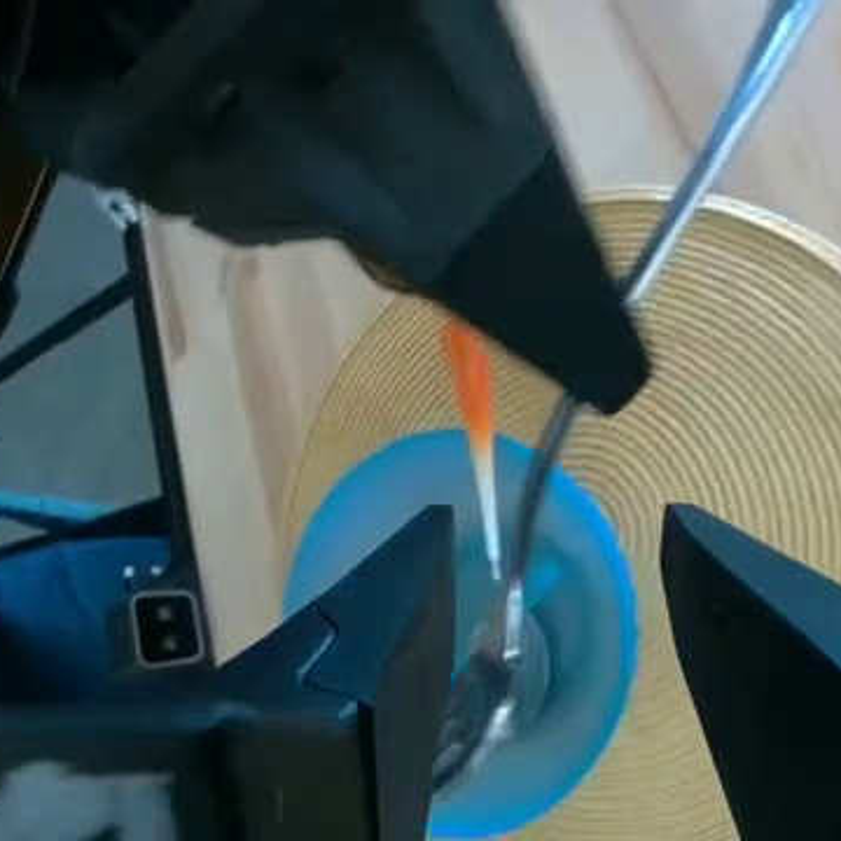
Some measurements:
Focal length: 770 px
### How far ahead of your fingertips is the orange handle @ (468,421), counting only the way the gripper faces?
201 mm

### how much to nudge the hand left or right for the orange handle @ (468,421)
left: 24 mm

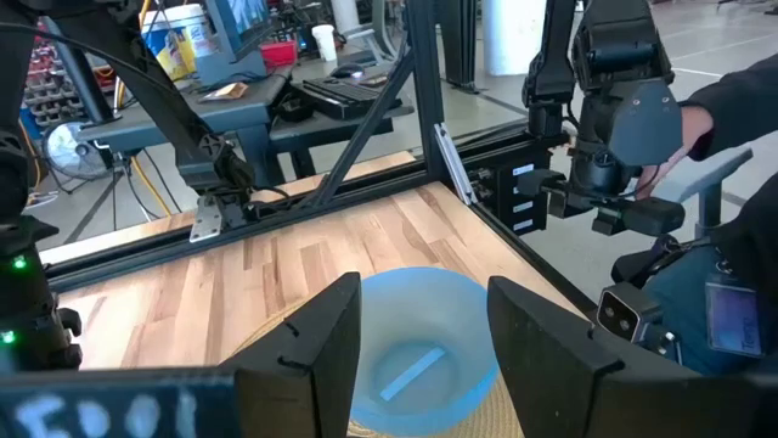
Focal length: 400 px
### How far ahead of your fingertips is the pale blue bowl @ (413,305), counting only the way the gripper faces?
261 mm

